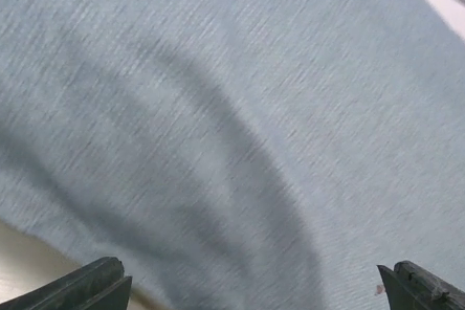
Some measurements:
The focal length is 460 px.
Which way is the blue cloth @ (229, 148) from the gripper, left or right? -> Left.
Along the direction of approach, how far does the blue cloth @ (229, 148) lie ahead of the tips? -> Roughly 87 millimetres.
